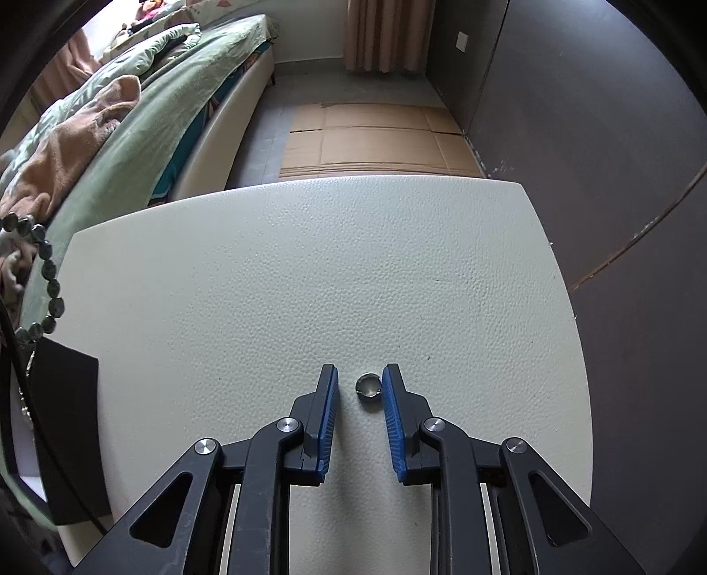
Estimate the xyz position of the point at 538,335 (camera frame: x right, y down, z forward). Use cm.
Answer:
(10.6, 1.8, 13.3)

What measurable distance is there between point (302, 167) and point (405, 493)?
2.936ft

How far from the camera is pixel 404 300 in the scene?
0.467 feet

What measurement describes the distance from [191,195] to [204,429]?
523 millimetres

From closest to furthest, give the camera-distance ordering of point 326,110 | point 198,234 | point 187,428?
point 187,428 → point 198,234 → point 326,110

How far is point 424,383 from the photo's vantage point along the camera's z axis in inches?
4.99

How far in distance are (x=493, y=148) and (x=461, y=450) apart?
95.2 centimetres

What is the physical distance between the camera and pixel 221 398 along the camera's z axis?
0.12 meters

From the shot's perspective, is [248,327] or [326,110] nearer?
[248,327]

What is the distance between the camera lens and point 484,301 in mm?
141

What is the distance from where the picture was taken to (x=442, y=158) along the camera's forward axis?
2.714ft

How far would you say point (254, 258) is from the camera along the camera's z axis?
5.97 inches

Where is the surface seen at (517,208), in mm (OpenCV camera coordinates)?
(117, -70, 166)

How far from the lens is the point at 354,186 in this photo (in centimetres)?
17.2

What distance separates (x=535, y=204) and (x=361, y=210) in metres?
0.65

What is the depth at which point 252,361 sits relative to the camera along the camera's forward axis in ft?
0.43

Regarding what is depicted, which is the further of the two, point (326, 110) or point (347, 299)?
point (326, 110)
